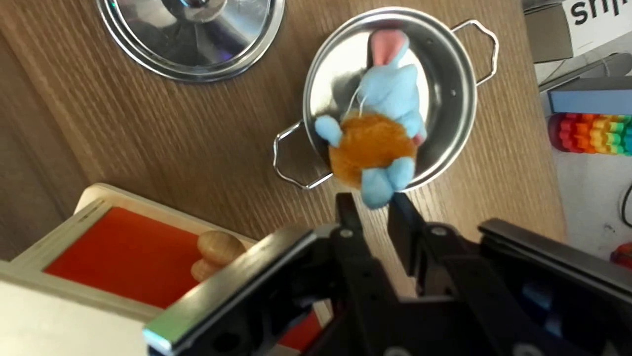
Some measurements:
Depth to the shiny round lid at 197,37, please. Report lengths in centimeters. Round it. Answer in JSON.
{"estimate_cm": 20}
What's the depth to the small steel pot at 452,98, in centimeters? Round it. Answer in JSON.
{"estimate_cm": 22}
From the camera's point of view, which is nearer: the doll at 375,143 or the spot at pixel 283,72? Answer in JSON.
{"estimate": "doll at 375,143"}
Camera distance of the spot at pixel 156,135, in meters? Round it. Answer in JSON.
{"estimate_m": 0.21}
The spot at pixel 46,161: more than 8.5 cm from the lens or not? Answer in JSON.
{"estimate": true}
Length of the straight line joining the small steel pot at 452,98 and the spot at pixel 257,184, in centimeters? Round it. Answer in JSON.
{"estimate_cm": 13}
